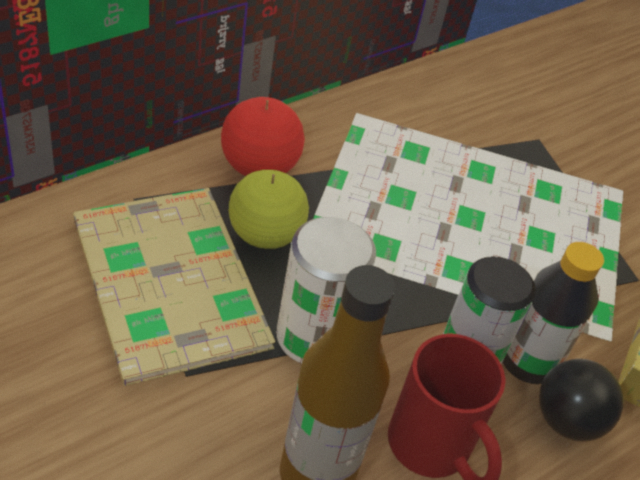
Prompt: depth of the bottle @ column 341, row 385
(in m) Answer in JSON.
Response: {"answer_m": 0.589}

Prompt: Of the two, the point at column 357, row 166 and the ball @ column 581, row 400, which is closest to the camera? Answer in JSON.
Response: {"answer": "ball @ column 581, row 400"}

Prompt: Nearer to camera: the point at column 596, row 258, or the point at column 370, row 169? Answer in JSON.
Response: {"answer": "point at column 596, row 258"}

Prompt: depth from camera for the mug @ column 438, row 426
(in m) Answer in JSON.
Response: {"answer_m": 0.676}

Prompt: is the camera less than 2.1 m away from the point at column 240, row 253
Answer in JSON.
Response: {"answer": true}

Prompt: Straight-line distance, the ball @ column 581, row 400 to the point at column 300, row 410 in m? Answer in JSON.
Response: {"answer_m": 0.239}

